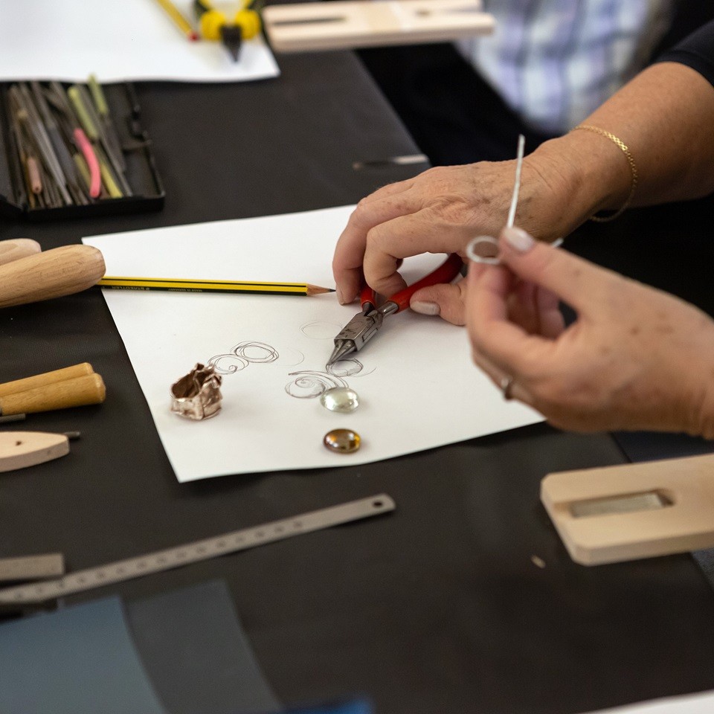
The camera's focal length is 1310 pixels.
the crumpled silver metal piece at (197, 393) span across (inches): 1.3
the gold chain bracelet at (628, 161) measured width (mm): 61
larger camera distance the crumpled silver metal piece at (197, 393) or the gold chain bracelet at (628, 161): gold chain bracelet
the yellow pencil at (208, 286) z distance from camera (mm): 865
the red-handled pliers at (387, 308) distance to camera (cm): 84.6
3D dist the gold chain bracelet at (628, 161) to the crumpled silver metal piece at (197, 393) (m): 0.367
